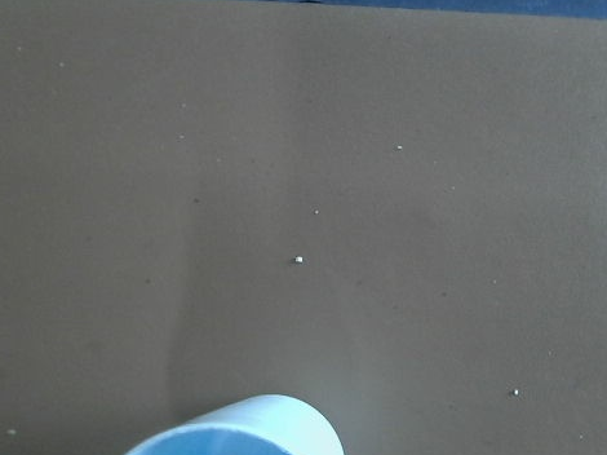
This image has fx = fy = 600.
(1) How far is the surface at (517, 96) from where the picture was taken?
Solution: around 23.5 cm
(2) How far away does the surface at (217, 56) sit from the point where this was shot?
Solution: around 25.3 cm
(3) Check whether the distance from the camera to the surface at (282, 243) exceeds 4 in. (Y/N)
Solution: Y
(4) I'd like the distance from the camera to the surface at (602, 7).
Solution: around 23.2 cm
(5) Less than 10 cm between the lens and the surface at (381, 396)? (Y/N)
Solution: N
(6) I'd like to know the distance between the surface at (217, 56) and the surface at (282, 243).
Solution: around 8.3 cm
